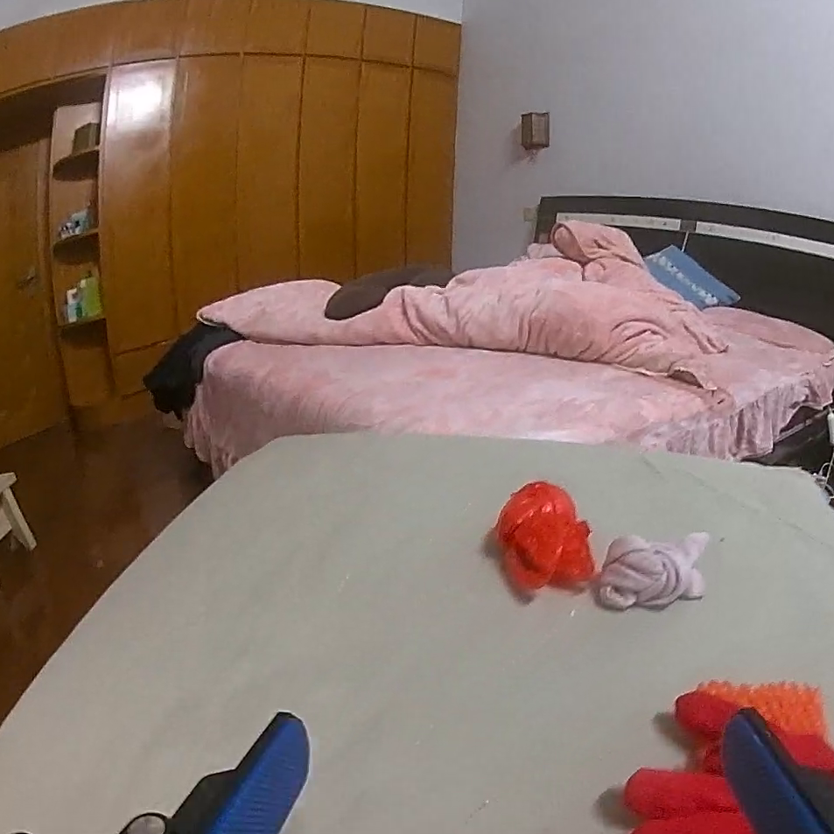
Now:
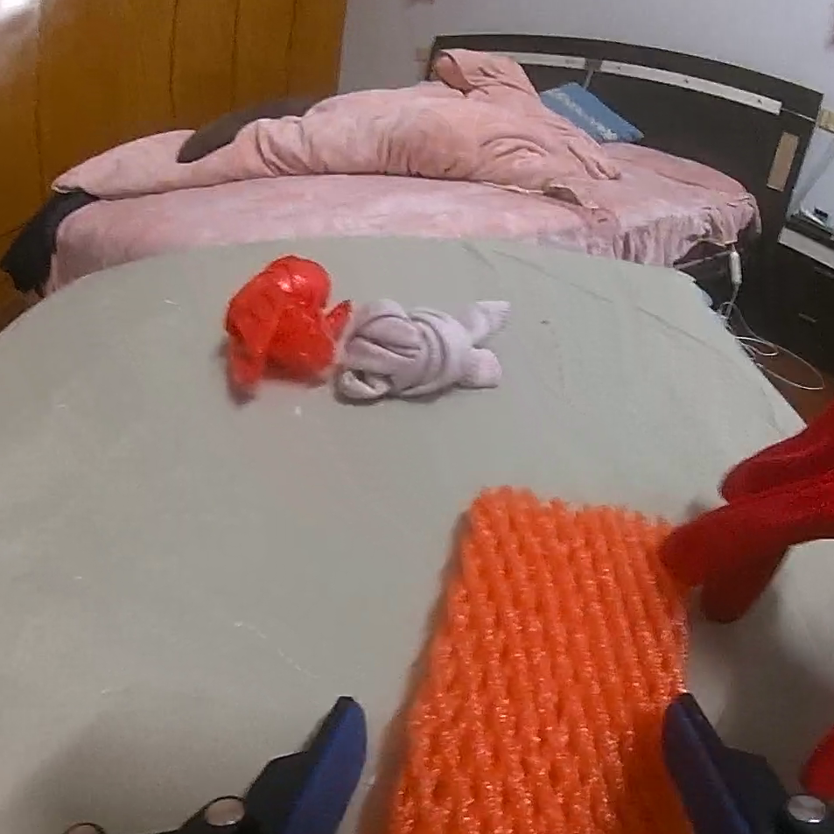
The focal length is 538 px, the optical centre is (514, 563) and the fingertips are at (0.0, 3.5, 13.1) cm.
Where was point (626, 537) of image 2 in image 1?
[792, 702]
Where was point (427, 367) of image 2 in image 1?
[665, 587]
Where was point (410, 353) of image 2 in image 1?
[655, 577]
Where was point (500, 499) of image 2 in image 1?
[711, 687]
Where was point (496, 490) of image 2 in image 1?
[708, 681]
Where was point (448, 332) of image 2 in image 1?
[679, 562]
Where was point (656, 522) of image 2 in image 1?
[815, 690]
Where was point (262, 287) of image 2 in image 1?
[533, 511]
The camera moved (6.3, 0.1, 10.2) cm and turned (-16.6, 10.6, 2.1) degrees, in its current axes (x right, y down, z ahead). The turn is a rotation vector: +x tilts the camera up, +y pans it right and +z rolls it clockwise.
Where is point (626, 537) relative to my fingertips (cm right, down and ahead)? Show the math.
Match in image 1: (792, 702)
Lens distortion: too large to triangulate
Depth by eye: about 15.8 cm
Right of the camera = (x - centre x) * depth / focal length = (626 - 514) * 15.8 / 538 = 3.3 cm
Down from the camera = (y - centre y) * depth / focal length = (537 - 563) * 15.8 / 538 = -0.8 cm
Offset = (right, down, depth) - fingertips = (3.3, -0.8, 15.8) - (0.0, 3.5, 13.1) = (3.3, -4.3, 2.7) cm
If I closed now, would that point be between the fingertips? no
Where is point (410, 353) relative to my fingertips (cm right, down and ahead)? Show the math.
Match in image 1: (655, 577)
Lens distortion: too large to triangulate
Depth by eye: about 19.5 cm
Right of the camera: about -4.0 cm
Down from the camera: about -8.2 cm
Offset = (right, down, depth) - fingertips = (-4.0, -8.2, 19.5) - (0.0, 3.5, 13.1) = (-4.0, -11.7, 6.4) cm
If I closed now, would that point be between the fingertips? no
